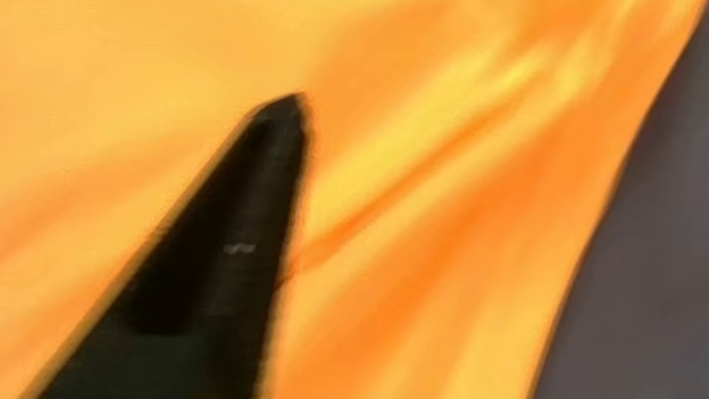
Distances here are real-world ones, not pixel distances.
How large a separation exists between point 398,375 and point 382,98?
0.081m

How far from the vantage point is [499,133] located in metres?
0.204

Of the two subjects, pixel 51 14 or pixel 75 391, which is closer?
pixel 75 391

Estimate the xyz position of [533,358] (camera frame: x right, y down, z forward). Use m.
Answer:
(0.055, 0.048, 0.224)

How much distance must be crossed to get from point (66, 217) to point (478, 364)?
12.6 cm

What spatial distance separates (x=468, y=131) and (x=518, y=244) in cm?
3.8

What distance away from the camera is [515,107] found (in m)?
0.202

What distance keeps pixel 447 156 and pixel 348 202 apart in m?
0.031

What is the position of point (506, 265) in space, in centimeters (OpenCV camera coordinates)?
(4.6, 1.9, 21.8)

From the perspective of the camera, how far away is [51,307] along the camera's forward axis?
8.74 inches

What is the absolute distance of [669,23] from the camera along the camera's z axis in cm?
19.0

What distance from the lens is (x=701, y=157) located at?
0.198m

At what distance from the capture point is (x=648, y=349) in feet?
0.706

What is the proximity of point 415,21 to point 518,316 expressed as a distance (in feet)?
0.304

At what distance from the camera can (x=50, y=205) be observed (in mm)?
220

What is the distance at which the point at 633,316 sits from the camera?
215mm

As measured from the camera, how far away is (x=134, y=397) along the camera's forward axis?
0.073 meters

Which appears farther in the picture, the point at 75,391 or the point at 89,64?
the point at 89,64

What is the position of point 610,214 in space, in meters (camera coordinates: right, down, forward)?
(0.076, 0.004, 0.212)

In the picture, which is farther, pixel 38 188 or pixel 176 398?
pixel 38 188

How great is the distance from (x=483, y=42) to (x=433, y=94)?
0.020 metres
